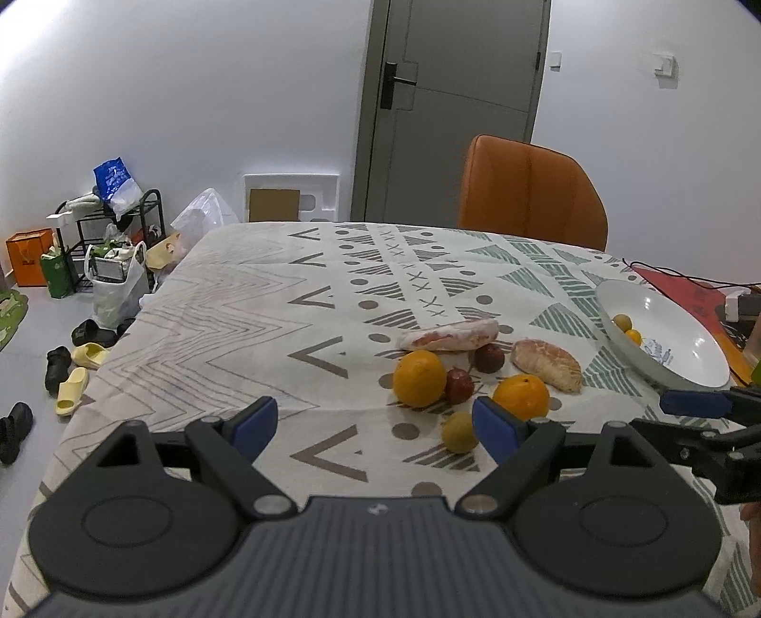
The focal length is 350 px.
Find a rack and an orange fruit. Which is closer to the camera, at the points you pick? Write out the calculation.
Rack: pixel (149, 202), depth: about 144.1 cm
Orange fruit: pixel (418, 374), depth: about 22.4 cm
Comparison: 22.4 < 144.1
Answer: orange fruit
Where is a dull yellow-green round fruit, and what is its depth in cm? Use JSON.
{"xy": [458, 436], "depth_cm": 20.1}
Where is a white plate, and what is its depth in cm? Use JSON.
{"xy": [678, 361], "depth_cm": 30.6}
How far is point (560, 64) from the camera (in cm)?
119.0
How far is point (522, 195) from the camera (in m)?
0.791
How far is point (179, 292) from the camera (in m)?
0.320
